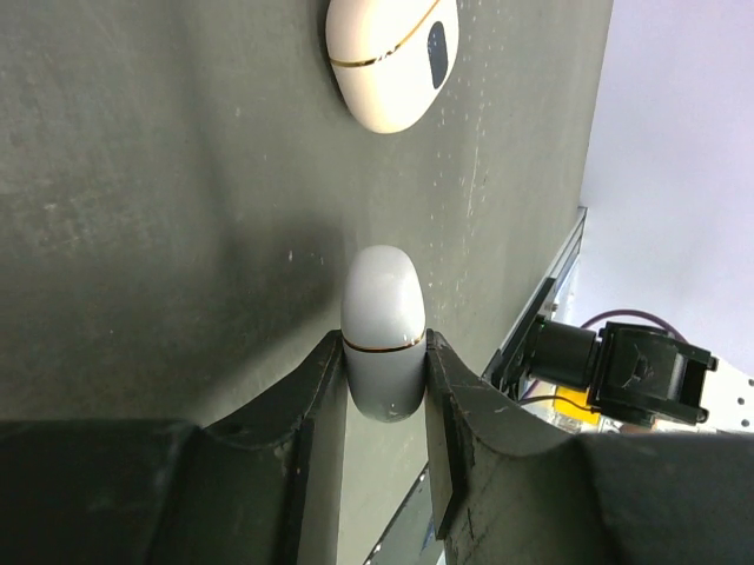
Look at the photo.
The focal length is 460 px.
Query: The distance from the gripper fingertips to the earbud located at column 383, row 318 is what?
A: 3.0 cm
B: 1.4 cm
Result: A
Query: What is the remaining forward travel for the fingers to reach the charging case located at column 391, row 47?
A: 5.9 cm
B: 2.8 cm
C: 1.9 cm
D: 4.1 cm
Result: D
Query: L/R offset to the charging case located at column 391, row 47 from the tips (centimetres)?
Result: 0.1 cm right.
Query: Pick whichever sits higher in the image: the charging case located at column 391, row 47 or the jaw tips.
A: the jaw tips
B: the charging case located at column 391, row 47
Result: B
